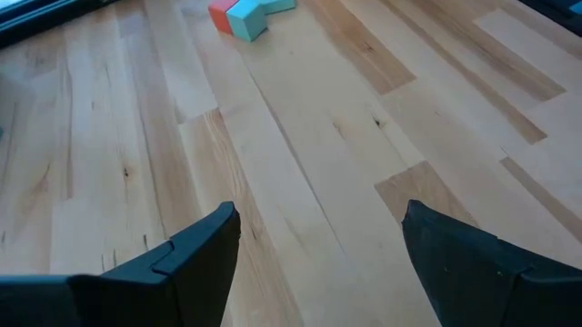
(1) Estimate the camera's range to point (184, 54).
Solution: Approx. 13.7 in
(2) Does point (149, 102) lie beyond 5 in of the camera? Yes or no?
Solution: Yes
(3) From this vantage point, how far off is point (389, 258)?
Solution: Approx. 7.7 in
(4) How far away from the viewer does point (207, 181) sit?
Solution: Approx. 10.0 in
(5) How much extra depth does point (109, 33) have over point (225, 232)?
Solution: Approx. 12.4 in
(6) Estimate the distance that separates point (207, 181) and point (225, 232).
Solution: Approx. 6.9 in
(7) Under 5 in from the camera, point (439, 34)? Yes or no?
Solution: No
